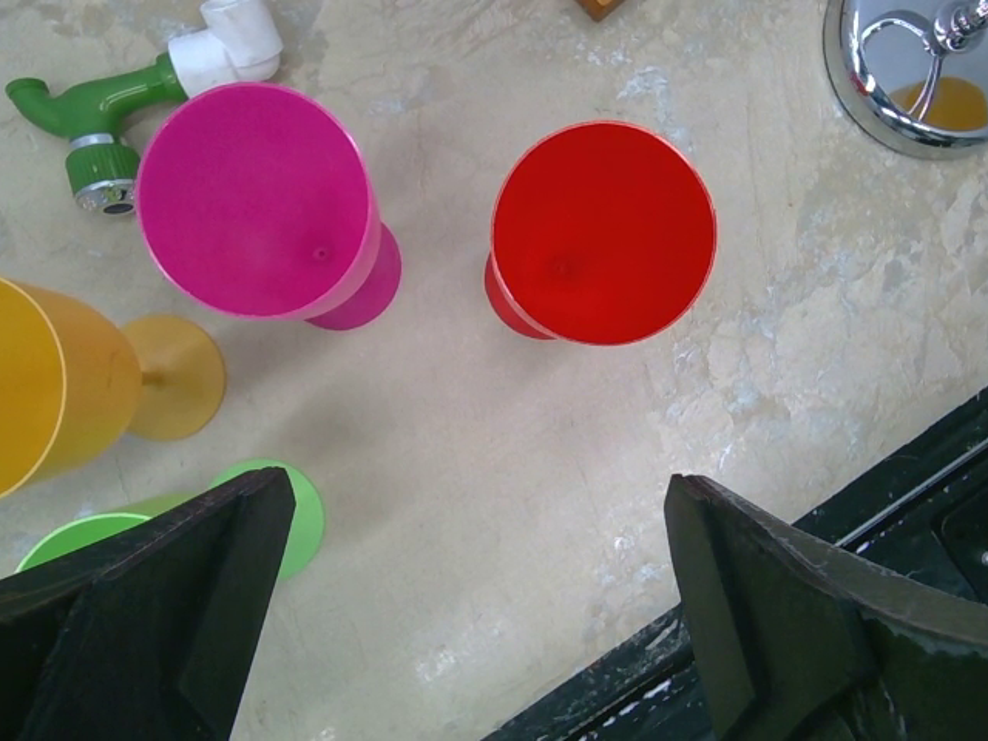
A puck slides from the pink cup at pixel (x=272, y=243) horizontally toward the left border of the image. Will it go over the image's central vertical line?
no
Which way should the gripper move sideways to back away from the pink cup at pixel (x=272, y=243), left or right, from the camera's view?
right
